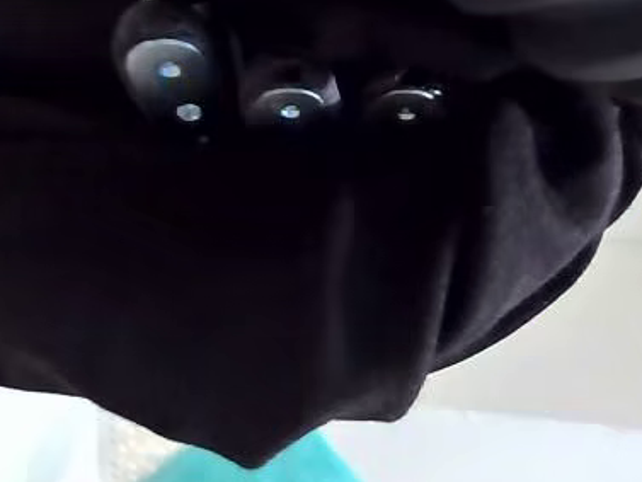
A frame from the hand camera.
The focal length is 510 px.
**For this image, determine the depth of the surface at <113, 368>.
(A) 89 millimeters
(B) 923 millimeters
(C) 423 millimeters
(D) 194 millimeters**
(A) 89 millimeters

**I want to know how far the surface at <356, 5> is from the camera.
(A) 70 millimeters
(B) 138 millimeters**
(A) 70 millimeters

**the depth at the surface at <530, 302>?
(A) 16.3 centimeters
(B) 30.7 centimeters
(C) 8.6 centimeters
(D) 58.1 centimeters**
(C) 8.6 centimeters

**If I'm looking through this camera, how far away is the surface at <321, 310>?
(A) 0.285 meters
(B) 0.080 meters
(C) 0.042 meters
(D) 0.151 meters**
(B) 0.080 meters

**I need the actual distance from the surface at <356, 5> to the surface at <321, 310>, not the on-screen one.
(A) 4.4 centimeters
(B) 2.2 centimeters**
(A) 4.4 centimeters

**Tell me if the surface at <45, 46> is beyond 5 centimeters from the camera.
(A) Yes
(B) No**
(A) Yes

